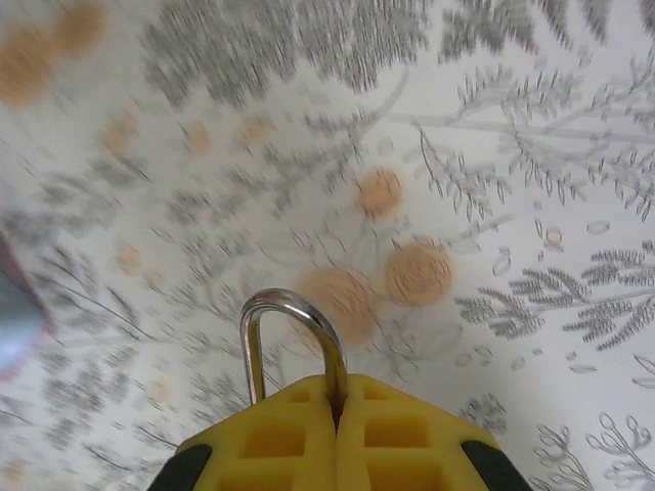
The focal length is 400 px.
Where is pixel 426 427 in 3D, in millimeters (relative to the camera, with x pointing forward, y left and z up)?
(68, -16, -31)

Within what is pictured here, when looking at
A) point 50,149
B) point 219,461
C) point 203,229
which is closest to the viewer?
point 219,461

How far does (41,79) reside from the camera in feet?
0.71

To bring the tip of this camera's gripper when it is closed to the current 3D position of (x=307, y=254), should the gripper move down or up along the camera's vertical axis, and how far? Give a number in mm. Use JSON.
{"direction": "up", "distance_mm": 32}

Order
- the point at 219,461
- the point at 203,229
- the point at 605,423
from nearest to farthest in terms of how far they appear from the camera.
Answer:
the point at 219,461, the point at 605,423, the point at 203,229

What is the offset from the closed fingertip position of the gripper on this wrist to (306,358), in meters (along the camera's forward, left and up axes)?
(0.087, 0.012, -0.016)

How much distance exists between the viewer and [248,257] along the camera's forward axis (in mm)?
188

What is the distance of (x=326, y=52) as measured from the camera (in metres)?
0.18

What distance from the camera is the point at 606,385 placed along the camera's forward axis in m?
0.15

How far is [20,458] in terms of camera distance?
0.687 feet

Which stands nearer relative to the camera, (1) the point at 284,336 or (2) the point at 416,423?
(2) the point at 416,423

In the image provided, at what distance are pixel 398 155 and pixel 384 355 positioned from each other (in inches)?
3.44

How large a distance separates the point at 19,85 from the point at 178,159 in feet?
0.36

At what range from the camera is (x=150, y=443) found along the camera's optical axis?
0.19 meters

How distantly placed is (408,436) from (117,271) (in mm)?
180

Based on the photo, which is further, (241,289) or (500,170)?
(241,289)

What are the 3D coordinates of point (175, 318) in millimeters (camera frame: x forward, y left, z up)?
(194, 76, -36)

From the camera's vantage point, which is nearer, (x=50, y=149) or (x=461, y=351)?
(x=461, y=351)

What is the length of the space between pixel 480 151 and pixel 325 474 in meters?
0.15

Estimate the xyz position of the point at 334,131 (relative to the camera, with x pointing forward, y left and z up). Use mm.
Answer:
(182, -2, 52)

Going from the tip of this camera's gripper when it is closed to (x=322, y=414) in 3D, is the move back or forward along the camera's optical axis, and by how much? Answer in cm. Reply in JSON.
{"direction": "back", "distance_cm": 2.1}

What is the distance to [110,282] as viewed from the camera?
20.3 cm

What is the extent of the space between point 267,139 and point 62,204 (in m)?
0.12

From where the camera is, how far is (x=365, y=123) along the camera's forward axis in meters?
0.18

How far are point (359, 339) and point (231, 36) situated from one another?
6.21 inches

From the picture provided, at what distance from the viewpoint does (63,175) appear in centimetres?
21.2

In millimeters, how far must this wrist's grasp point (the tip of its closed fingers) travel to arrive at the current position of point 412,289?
87
